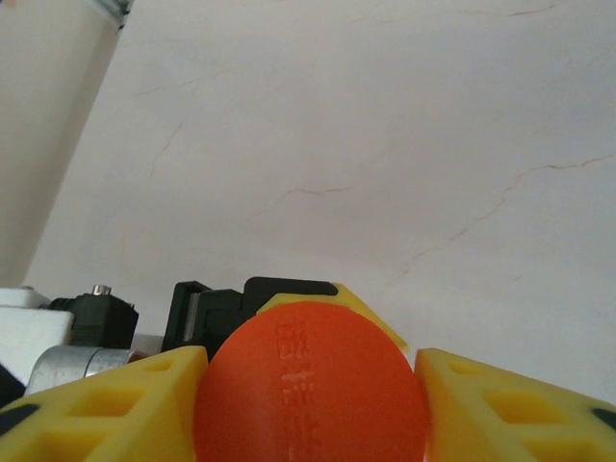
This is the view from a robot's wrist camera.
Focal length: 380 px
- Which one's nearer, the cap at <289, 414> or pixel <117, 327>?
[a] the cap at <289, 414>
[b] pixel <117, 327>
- [a]
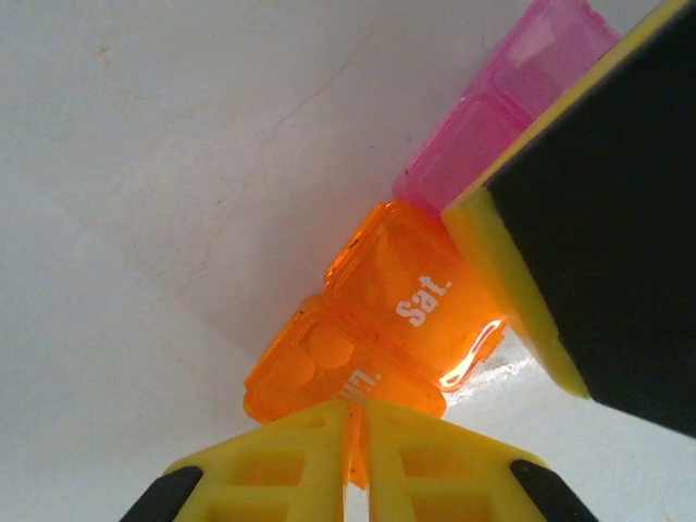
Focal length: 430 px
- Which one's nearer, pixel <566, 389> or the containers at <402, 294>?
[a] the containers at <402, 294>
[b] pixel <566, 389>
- [b]
